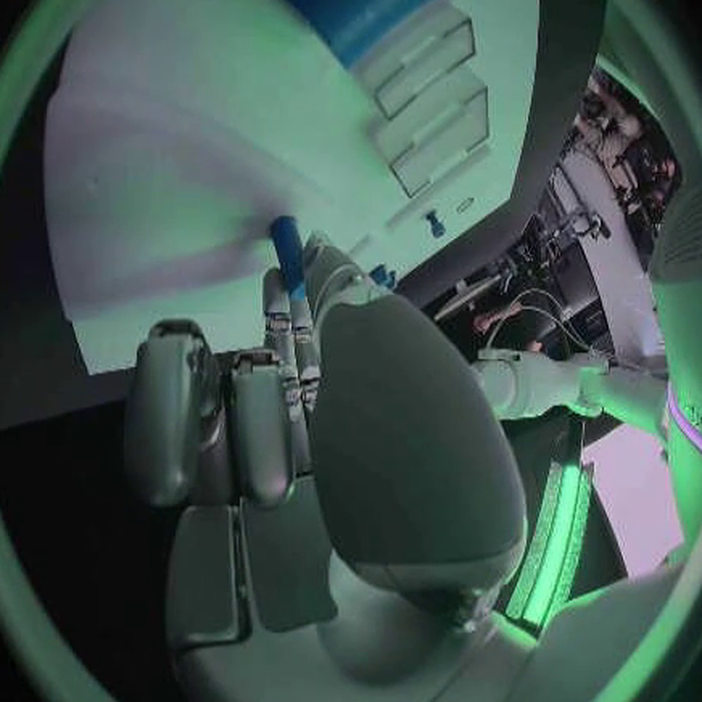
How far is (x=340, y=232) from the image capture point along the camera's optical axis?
6.59 inches

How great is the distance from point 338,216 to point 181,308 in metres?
0.14

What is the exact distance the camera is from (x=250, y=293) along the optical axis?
178mm

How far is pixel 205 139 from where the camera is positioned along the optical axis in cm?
6.1

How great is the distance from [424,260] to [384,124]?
24.3 cm

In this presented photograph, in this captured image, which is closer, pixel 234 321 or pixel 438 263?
pixel 234 321

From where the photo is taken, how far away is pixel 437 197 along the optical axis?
0.17 metres

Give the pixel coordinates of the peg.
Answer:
[285,253]

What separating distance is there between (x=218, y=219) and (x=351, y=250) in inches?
4.94

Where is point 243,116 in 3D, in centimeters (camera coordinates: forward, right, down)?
(6.2, -4.4, -7.7)

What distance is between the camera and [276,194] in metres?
0.11

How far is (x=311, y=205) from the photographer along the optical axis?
12.7 centimetres

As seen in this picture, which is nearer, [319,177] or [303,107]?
[303,107]

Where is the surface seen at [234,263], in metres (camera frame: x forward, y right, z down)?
(0.134, -0.082, -0.049)

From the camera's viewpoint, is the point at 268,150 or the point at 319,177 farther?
the point at 319,177

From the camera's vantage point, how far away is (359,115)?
85mm

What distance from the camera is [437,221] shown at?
0.18 meters

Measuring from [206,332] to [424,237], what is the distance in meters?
0.25
